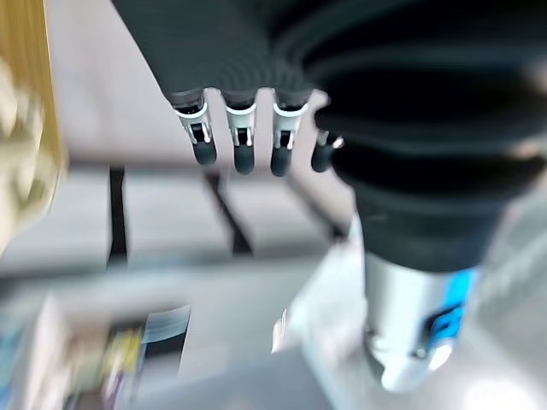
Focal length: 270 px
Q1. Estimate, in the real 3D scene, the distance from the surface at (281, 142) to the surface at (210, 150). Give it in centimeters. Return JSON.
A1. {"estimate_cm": 5.4}

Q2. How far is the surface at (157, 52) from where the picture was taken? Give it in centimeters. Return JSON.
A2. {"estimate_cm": 6.6}

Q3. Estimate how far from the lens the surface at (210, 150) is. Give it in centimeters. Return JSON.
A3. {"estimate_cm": 19.1}

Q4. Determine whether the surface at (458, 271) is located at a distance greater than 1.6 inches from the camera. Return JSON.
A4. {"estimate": true}

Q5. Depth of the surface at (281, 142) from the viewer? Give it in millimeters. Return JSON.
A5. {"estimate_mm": 172}

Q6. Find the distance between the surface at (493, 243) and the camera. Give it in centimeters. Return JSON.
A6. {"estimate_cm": 7.1}

